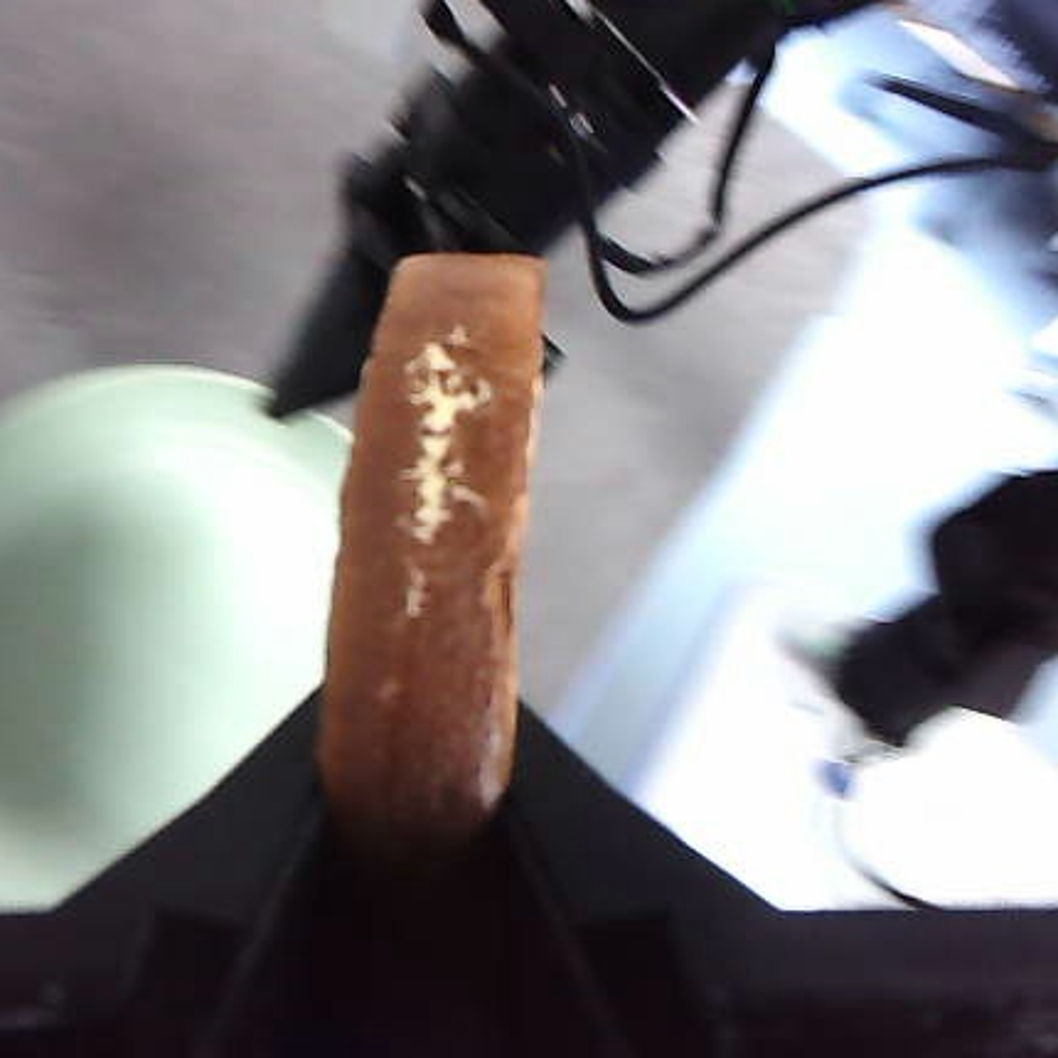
Of the plate located at (87, 601) and the bread located at (421, 665), the one with the larger depth is the plate.
In real life, the bread located at (421, 665) is about 5.4 cm long.
Width-wise, the bread located at (421, 665) comes in at 1.5 cm.
The direct distance between the plate located at (87, 601) and the bread located at (421, 665) works out to 35.7 cm.
